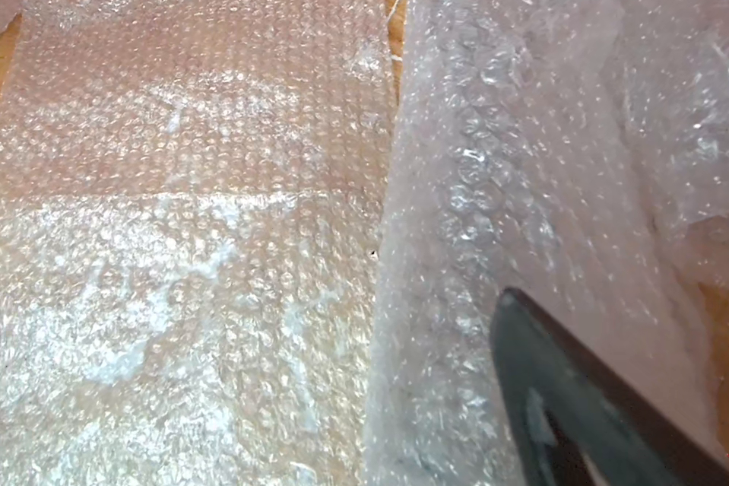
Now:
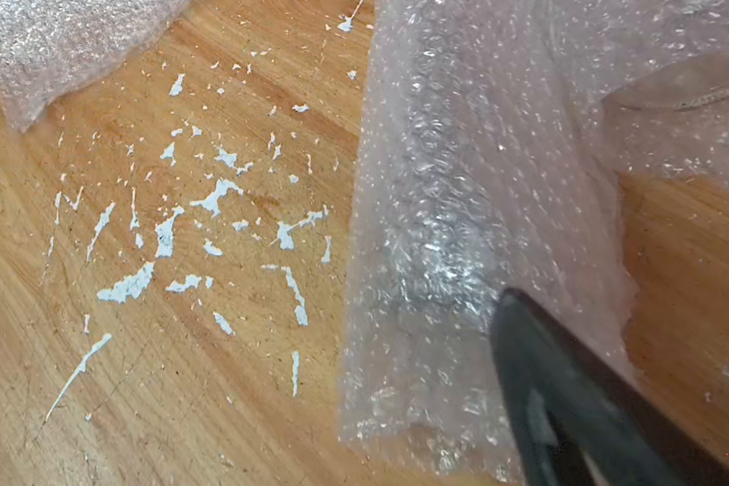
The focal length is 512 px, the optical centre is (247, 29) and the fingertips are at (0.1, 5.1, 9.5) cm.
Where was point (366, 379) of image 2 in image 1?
out of view
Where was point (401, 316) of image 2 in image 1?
out of view
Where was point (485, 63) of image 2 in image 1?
[548, 174]
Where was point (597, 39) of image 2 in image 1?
[693, 132]
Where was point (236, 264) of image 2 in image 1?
[237, 348]
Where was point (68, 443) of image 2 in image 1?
out of view
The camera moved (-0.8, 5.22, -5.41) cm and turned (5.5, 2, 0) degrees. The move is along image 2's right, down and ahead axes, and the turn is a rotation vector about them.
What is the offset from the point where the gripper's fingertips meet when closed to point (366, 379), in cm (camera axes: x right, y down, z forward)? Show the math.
In image 1: out of view, so can't triangulate
Depth by eye: about 20.5 cm
Right of the camera: about 4.8 cm
Down from the camera: about 13.1 cm
From the fingertips = (right, down, depth) - fingertips = (4.8, 13.1, 20.5) - (0.1, 5.1, 9.5) = (4.7, 8.0, 11.0) cm
If I closed now, would that point be between the fingertips? no
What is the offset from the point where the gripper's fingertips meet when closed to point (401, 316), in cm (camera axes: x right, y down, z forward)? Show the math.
In image 1: out of view, so can't triangulate
Depth by eye: about 20.2 cm
Right of the camera: about 6.1 cm
Down from the camera: about 10.6 cm
From the fingertips = (right, down, depth) - fingertips = (6.1, 10.6, 20.2) - (0.1, 5.1, 9.5) = (6.0, 5.5, 10.7) cm
If I closed now, would that point be between the fingertips? no
